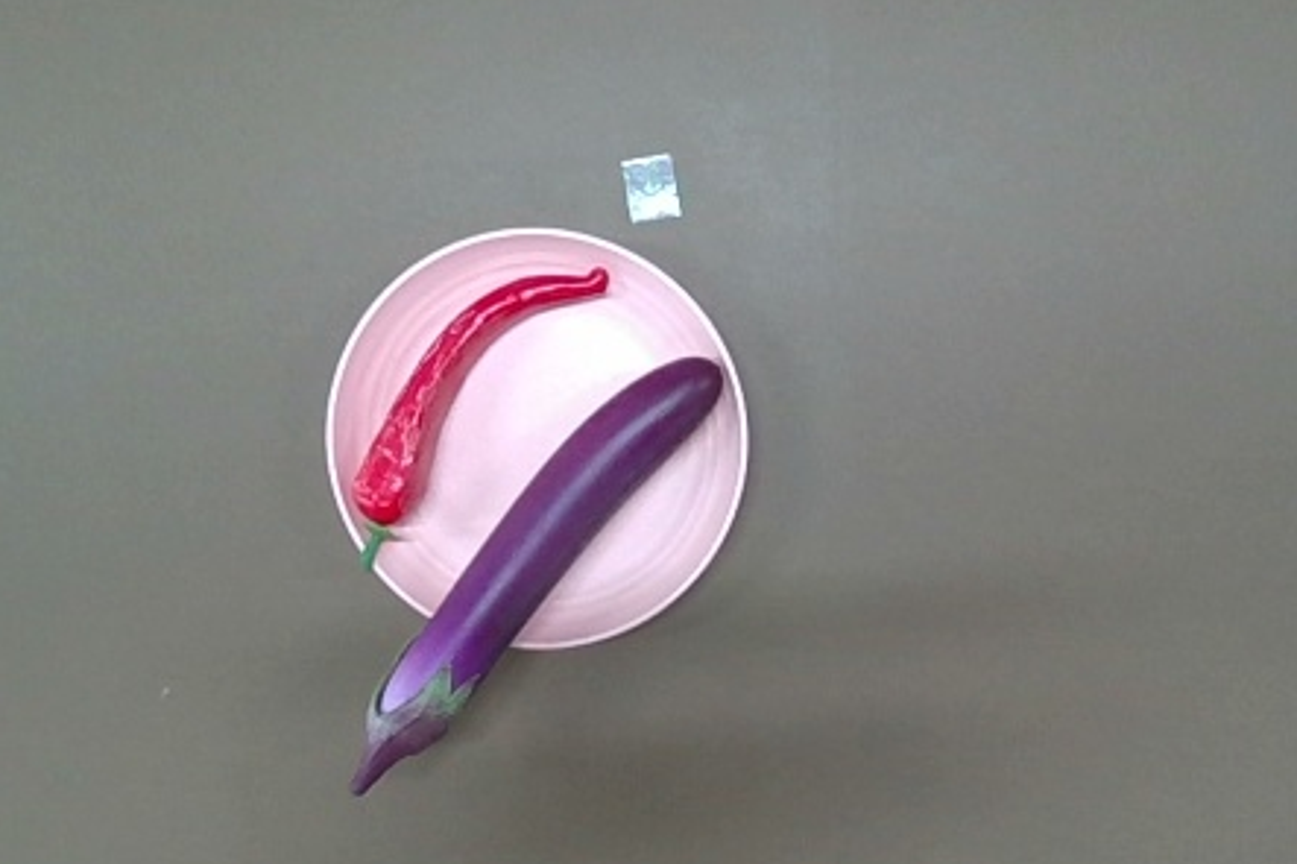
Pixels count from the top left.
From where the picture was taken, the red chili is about twenty-one inches away.
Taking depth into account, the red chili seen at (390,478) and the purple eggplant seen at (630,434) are four inches apart.
